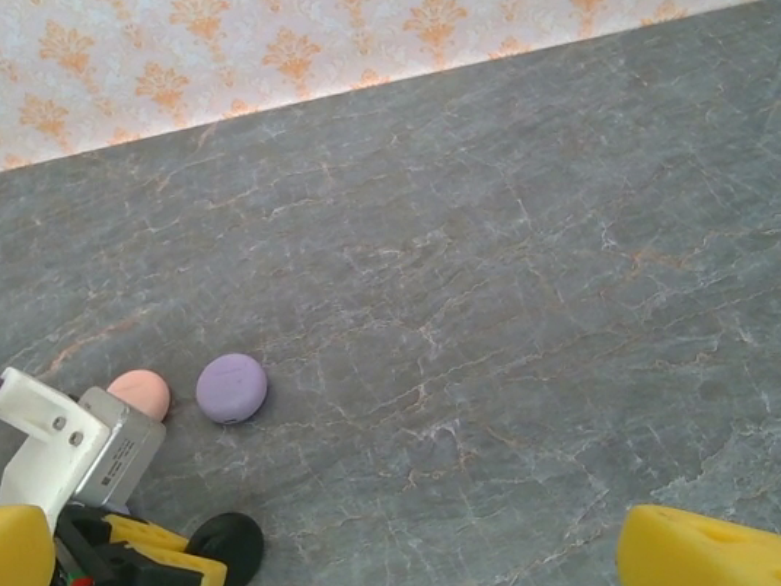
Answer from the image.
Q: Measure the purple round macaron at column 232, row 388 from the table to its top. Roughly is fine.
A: 2 centimeters.
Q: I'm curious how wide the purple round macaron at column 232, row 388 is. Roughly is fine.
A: 5 centimeters.
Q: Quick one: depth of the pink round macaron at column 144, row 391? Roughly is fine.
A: 40 centimeters.
